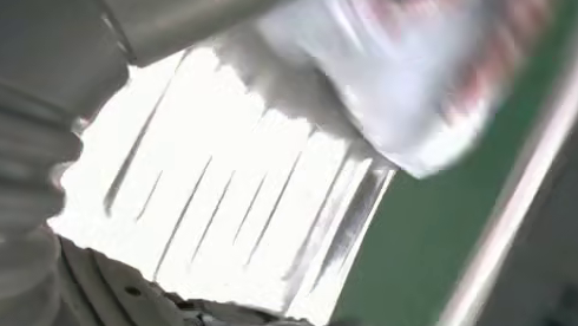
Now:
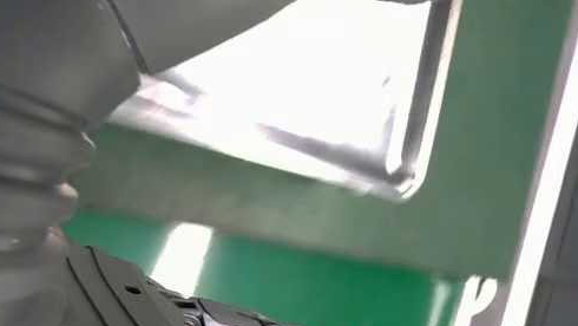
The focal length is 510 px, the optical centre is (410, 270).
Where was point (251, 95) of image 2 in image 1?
[186, 241]
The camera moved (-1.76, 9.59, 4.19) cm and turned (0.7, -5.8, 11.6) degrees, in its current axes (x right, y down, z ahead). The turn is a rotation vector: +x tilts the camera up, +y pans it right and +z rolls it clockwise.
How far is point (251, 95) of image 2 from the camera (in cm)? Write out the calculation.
Same point in image 1: (186, 241)
Lens distortion: small
Without the rotation = (186, 241) rotated by (-0.7, 5.8, -11.6) degrees = (244, 287)
Shift in y = 287 - 95 = 192 px
Pixels from centre = 287 - 270 = 17 px
Depth = (focal length * move down - pixels from centre * move ahead) / shift = (510 * 9.59 - 17 * 4.19) / 192 = (4890.9 - 71.23) / 192 = 4819.67 / 192 = 25.1 cm
